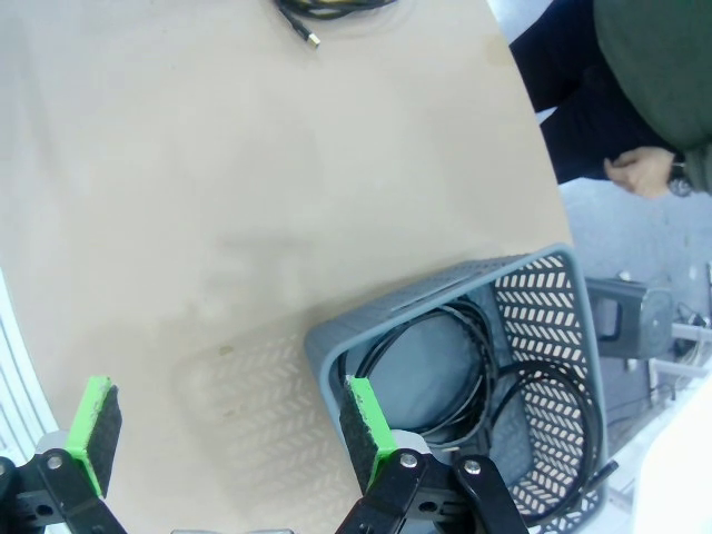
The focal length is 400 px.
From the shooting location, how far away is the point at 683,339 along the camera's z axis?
3.611ft

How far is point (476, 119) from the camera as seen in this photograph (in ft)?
1.248

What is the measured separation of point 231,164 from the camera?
1.100 ft

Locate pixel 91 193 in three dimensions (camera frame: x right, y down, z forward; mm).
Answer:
(-242, -75, 309)

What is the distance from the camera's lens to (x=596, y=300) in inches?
39.61

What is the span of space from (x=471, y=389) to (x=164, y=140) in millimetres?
386

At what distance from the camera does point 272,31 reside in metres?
0.337

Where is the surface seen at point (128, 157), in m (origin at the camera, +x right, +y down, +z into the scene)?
(-0.207, -0.106, 0.315)

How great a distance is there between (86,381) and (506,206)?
44.9 cm

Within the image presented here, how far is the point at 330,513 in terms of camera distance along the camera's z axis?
1.190 ft

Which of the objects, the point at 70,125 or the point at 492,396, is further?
the point at 492,396

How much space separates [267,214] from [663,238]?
153.0cm

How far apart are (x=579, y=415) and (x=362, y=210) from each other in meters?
0.286

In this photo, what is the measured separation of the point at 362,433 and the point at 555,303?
268 millimetres

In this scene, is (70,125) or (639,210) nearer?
(70,125)

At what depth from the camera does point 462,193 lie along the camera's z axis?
1.243ft

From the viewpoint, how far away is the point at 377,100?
360 millimetres

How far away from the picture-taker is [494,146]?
0.385 m

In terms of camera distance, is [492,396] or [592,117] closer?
[492,396]

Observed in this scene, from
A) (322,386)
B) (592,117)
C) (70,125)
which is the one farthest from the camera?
(592,117)

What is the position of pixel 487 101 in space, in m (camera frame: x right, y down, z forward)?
(0.138, -0.182, 0.383)

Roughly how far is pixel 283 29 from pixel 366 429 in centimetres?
37.3

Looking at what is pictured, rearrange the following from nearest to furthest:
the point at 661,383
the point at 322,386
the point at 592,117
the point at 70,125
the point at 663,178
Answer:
the point at 322,386
the point at 70,125
the point at 663,178
the point at 592,117
the point at 661,383
